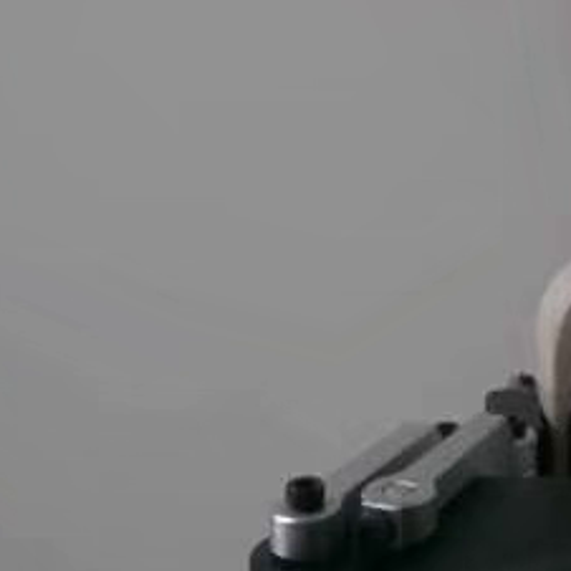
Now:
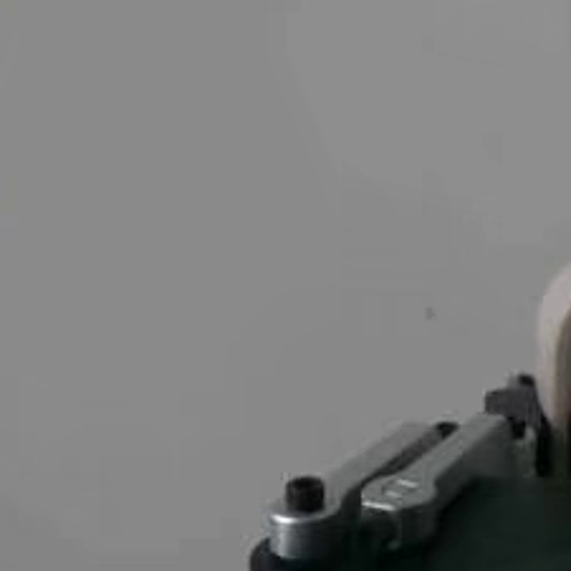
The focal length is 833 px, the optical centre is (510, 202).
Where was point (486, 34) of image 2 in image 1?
out of view
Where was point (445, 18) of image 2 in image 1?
out of view
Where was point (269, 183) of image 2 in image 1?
out of view
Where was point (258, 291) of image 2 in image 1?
out of view
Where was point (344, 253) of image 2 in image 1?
out of view
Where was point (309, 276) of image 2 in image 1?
out of view
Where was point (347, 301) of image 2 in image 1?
out of view
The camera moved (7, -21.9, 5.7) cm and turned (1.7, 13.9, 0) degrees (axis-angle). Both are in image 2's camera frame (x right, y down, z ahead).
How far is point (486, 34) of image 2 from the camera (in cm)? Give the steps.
In image 1: out of view, so can't triangulate
Depth: about 47.2 cm
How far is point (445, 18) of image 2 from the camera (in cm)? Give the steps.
In image 1: out of view, so can't triangulate
Depth: about 46.9 cm
